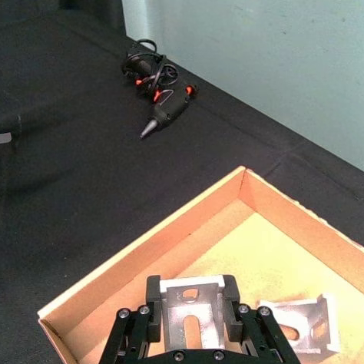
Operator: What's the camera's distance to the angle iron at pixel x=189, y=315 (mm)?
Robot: 160mm
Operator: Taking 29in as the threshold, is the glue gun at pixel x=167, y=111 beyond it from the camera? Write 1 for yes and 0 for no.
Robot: 0
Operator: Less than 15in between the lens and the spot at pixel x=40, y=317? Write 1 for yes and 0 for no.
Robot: 1
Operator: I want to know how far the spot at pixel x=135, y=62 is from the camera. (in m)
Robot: 0.398m
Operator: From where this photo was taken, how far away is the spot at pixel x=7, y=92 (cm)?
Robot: 41.0cm
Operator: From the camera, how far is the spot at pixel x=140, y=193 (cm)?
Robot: 30.3cm
